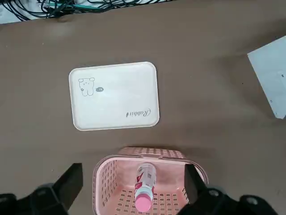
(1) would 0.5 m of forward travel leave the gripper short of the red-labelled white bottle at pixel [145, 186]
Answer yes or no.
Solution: No
